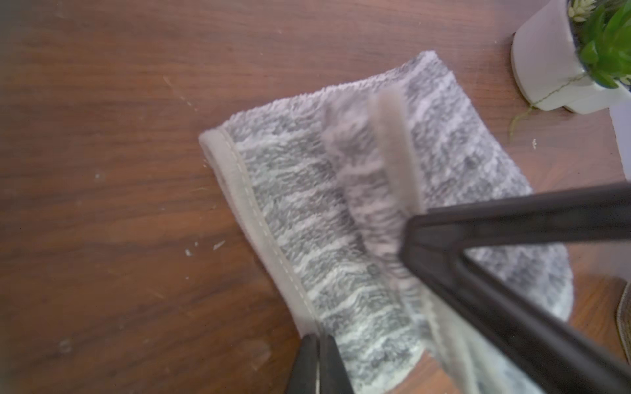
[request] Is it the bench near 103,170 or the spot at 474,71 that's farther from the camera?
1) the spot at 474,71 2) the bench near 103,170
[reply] 1
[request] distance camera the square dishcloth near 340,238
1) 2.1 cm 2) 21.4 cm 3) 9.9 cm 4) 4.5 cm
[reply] 3
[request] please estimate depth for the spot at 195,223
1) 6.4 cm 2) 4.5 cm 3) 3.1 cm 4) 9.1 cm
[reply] 4
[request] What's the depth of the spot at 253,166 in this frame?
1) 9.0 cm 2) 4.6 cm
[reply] 1
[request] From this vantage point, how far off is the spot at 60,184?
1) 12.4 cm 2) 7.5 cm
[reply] 2
